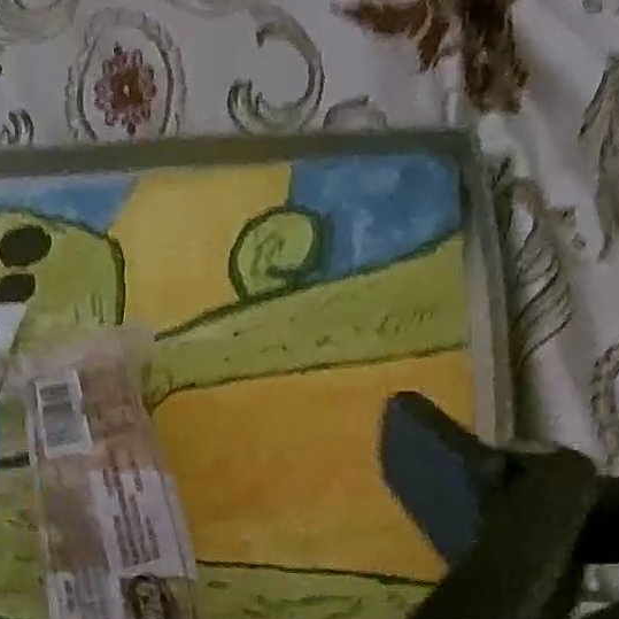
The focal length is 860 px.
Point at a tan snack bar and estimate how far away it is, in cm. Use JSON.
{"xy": [101, 470], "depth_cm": 22.5}
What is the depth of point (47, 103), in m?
0.419
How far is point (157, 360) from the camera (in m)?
0.297
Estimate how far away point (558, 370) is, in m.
0.219
